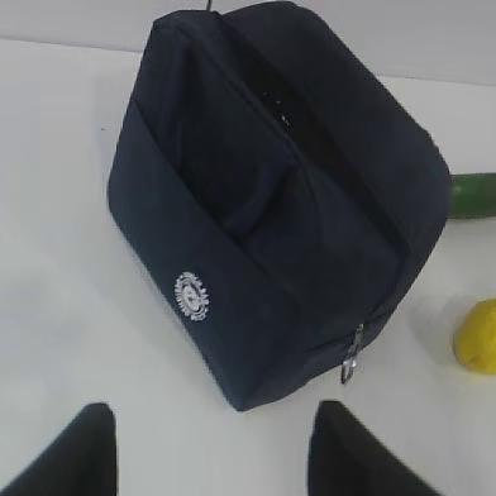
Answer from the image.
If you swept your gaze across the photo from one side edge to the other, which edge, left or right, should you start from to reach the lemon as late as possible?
left
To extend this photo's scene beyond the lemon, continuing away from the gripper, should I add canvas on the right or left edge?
right
